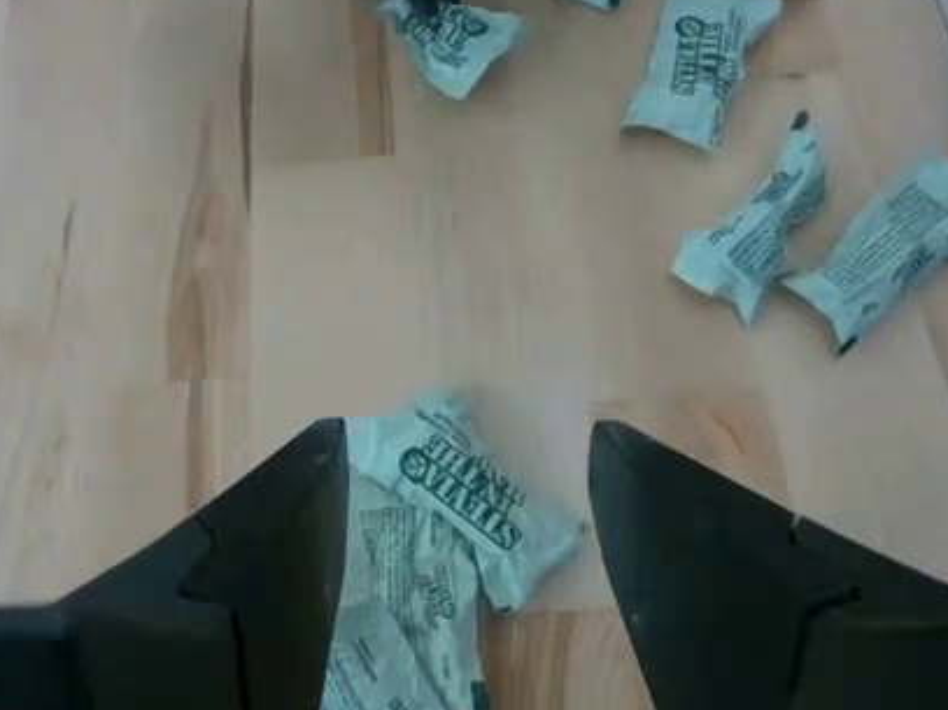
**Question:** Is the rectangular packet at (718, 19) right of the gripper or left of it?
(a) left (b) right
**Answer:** b

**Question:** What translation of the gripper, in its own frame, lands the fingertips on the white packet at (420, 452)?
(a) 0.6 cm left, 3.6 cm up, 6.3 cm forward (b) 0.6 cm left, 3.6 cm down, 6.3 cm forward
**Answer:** b

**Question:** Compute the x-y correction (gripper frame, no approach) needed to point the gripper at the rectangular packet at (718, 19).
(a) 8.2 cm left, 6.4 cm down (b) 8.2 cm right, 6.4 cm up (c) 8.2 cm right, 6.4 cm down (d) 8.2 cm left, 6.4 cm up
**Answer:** b

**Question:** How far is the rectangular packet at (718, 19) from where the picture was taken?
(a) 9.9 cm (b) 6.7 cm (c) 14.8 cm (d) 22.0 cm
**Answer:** d

